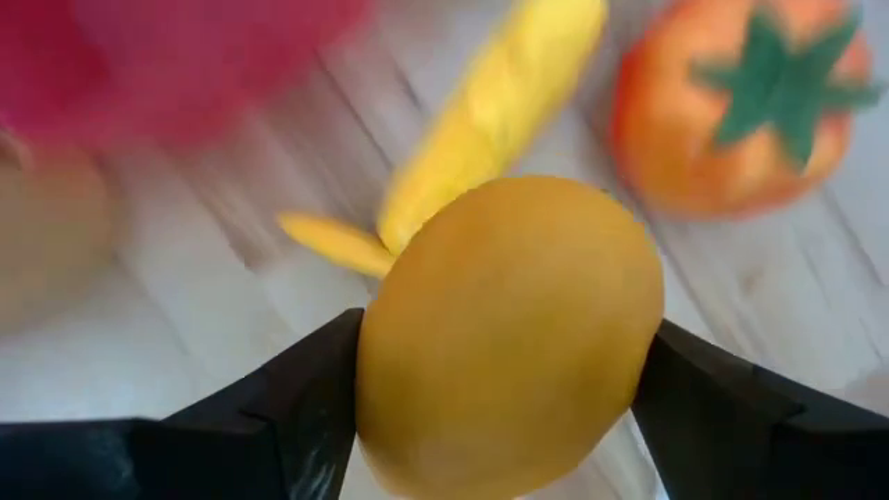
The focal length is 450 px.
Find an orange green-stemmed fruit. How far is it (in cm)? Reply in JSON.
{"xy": [514, 317], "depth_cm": 7.8}
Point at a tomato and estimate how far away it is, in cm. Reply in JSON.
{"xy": [729, 140], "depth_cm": 13.5}
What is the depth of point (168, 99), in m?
0.19
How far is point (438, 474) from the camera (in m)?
0.09
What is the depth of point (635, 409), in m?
0.10
